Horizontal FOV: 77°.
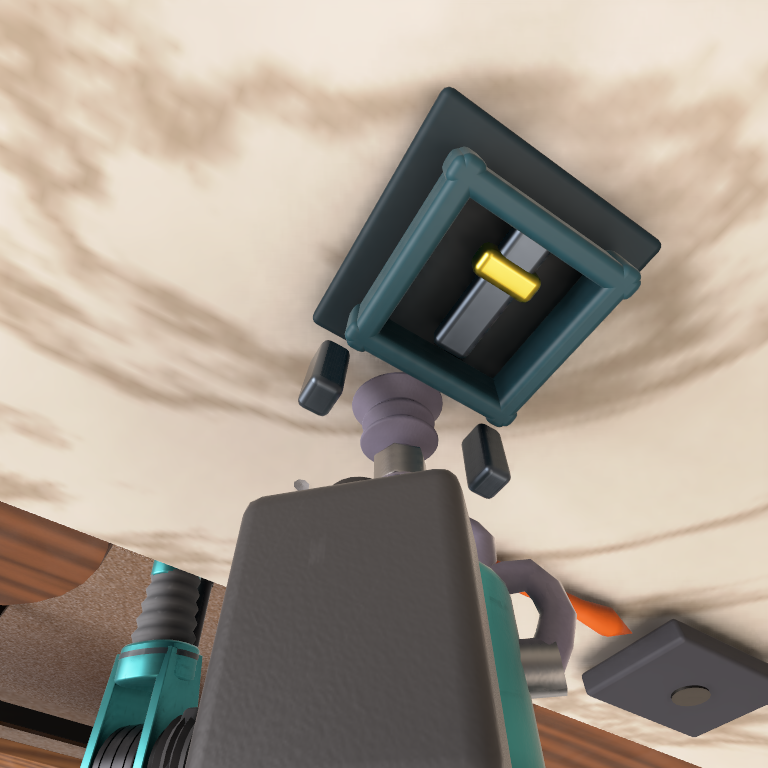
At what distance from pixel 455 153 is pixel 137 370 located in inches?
4.54

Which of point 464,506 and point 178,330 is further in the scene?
point 178,330

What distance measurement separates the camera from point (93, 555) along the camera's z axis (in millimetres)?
485

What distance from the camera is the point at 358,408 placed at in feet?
0.431

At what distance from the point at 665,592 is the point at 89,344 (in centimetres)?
23.4

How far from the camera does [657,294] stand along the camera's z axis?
0.133 metres

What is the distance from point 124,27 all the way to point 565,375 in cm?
14.1

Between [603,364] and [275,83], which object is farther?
[603,364]

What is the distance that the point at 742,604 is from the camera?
0.203m

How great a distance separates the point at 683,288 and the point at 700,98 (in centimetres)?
4.6

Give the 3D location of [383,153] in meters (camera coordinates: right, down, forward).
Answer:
(0.000, -0.056, 0.117)

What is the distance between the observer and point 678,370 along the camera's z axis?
146mm

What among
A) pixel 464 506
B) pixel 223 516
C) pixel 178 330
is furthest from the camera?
pixel 223 516

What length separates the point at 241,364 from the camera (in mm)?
150

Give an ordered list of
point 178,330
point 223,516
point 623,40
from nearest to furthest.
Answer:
point 623,40, point 178,330, point 223,516

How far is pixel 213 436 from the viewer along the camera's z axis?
6.54 inches

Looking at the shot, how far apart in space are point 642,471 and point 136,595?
6.599ft

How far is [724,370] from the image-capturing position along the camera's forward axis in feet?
0.475

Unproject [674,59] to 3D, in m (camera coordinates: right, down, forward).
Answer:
(0.063, -0.070, 0.105)

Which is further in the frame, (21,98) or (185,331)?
(185,331)

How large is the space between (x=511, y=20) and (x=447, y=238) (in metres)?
0.046

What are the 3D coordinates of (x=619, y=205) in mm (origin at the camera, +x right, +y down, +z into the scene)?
(59, -45, 122)

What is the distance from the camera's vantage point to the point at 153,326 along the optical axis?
0.475 feet
